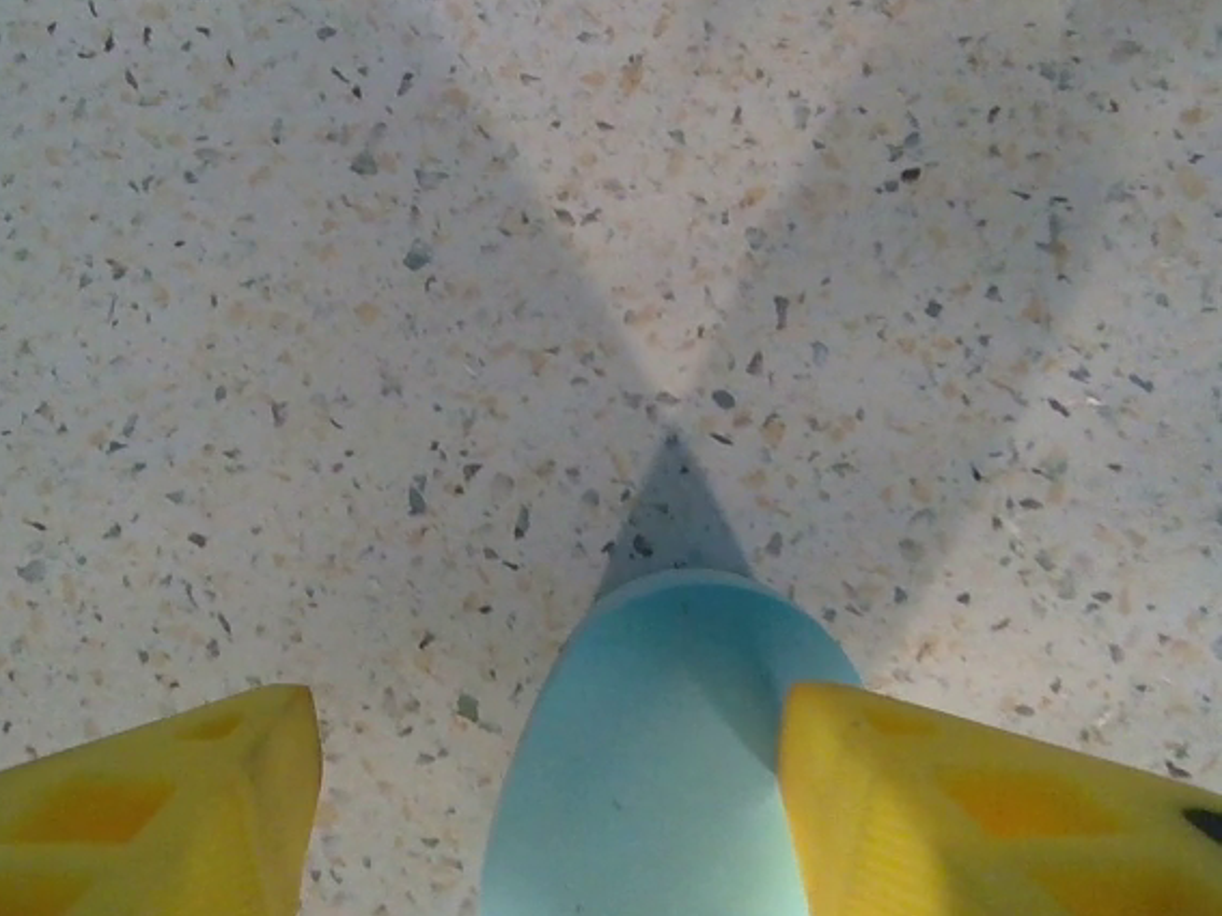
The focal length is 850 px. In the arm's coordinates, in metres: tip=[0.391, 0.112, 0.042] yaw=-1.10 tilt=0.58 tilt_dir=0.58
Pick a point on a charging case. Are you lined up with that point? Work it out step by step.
Charging case: pixel (658, 755)
Spot straight below the gripper: (551, 715)
Error right in the image ≈ 0.012 m
Error up in the image ≈ -0.004 m
Image right, in the arm's axes = (cos(yaw), sin(yaw)) = (cos(-1.10), sin(-1.10)) = (0.454, -0.891)
Image up, in the arm's axes = (-sin(yaw), cos(yaw)) = (0.891, 0.454)
Move = error right × image right + error up × image up = 0.012 × (0.454, -0.891) + (-0.004) × (0.891, 0.454) = (0.002, -0.013) m
Target = tip + move = (0.391, 0.112) + (0.002, -0.013) = (0.393, 0.099) m
Length of the move = √(0.002² + (-0.013)²) = 0.013 m
Lined up (within 0.02 m)? 0.013 < 0.02, so yes
